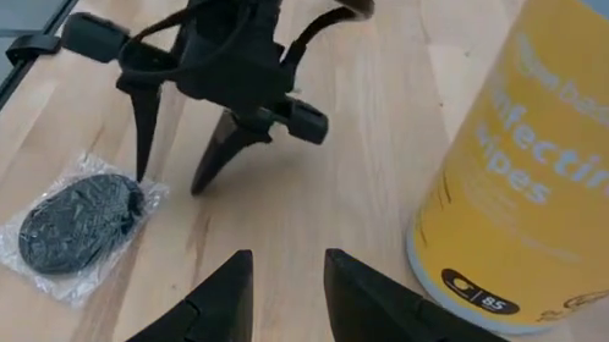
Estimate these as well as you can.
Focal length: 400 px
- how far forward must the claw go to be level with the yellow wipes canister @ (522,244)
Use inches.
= 2.4
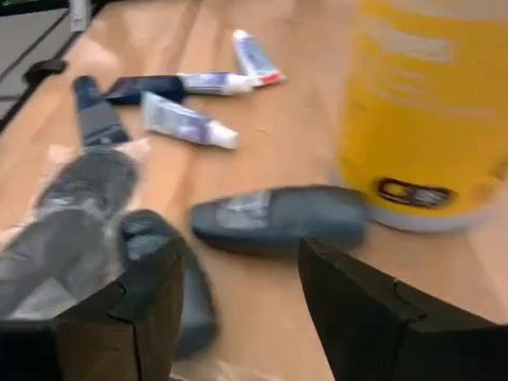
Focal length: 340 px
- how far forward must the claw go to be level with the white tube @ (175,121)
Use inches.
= 8.9
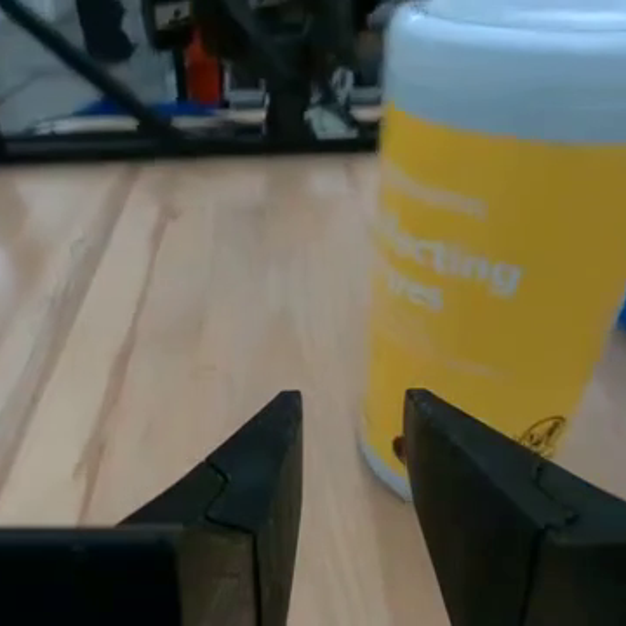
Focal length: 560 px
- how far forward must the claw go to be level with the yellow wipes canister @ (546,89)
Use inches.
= 2.9
